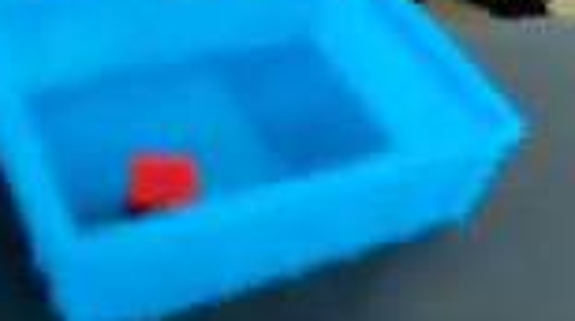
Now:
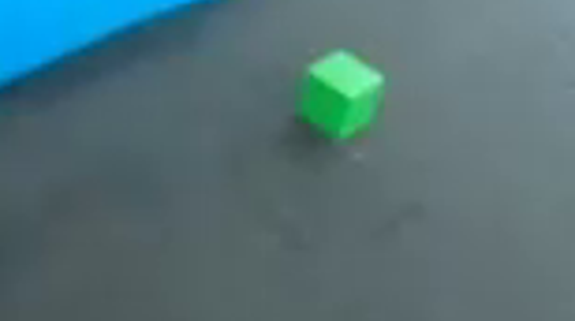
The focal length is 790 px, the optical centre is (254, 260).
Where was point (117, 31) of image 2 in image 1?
[279, 276]
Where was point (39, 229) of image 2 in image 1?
out of view
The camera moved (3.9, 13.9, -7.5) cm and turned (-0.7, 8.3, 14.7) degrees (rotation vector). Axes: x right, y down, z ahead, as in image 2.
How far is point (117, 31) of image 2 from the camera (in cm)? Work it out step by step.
Match in image 1: (279, 276)
Lens distortion: too large to triangulate
Estimated depth ~ 44.1 cm
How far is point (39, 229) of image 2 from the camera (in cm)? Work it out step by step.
Match in image 1: out of view, so can't triangulate
Estimated depth ~ 33.8 cm
